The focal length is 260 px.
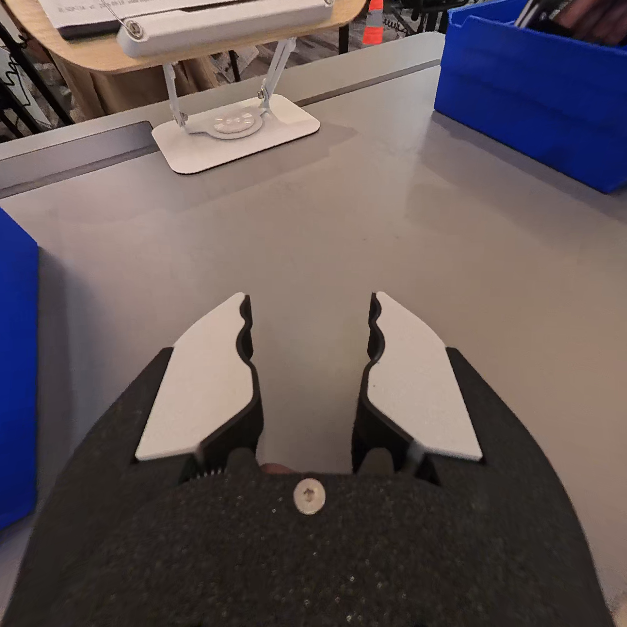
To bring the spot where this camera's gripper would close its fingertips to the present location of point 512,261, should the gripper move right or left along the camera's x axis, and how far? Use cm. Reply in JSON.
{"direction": "right", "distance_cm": 18.2}

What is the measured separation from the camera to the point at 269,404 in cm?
18.1

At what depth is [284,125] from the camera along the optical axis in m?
0.396

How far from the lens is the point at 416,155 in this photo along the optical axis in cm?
34.1

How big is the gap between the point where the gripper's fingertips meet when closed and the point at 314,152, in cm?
30.0

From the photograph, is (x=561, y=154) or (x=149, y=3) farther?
(x=561, y=154)

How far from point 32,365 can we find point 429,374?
0.278 m

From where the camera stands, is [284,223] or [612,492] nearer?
[612,492]

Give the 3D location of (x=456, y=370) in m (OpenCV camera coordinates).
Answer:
(0.044, 0.018, 0.081)

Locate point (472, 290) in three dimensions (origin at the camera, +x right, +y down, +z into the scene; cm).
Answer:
(13.6, -2.0, 22.4)

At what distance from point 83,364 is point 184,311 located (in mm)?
82

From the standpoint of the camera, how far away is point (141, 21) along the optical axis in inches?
8.53

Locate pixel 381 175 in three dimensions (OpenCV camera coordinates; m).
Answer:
(0.084, -0.169, 0.322)

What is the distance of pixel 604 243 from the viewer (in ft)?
0.803

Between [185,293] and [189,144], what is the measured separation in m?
0.272

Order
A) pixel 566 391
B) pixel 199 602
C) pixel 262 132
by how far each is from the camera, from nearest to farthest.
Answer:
pixel 199 602 < pixel 566 391 < pixel 262 132

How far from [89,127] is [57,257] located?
0.320 meters

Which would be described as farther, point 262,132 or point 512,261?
point 262,132

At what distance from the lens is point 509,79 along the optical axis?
30.3 centimetres

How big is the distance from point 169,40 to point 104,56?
58 mm

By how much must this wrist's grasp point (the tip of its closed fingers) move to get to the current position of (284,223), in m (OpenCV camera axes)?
(-0.030, -0.087, 0.140)

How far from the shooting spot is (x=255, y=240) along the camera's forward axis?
0.271 metres

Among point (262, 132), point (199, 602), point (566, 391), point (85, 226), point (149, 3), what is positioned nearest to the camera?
point (199, 602)

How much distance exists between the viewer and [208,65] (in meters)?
1.321

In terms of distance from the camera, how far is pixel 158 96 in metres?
1.326

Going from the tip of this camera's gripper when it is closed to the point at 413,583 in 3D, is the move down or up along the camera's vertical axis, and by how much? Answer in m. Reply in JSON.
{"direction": "down", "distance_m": 0.050}
